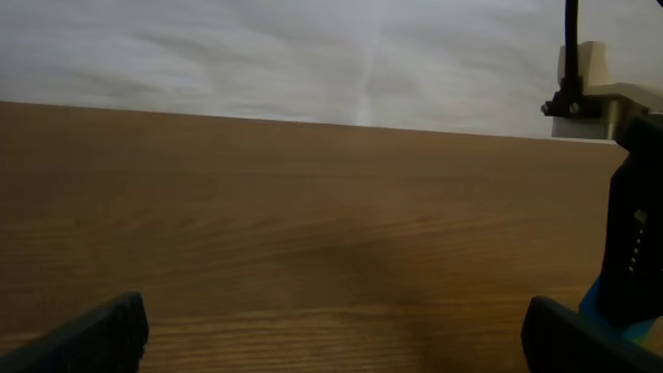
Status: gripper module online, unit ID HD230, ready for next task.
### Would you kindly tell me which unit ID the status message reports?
It's HD230

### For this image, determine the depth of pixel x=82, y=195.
39.1 centimetres

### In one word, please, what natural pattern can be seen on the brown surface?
Grain

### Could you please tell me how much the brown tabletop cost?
I'm sorry, but I can't tell its price from a photo.

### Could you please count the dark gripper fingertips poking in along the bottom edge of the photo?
Two fingertips

